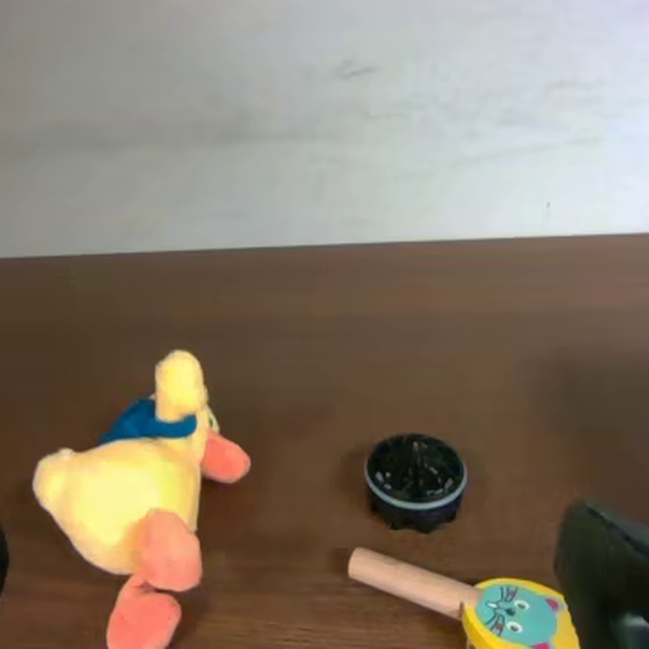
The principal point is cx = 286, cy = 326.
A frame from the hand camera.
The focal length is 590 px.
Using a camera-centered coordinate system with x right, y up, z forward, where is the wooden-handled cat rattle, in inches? 3.6, -4.6, 9.4
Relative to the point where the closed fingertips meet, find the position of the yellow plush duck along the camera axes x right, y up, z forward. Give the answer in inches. -3.0, -1.7, 6.7
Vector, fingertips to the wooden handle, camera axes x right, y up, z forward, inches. 2.4, -3.2, 6.4
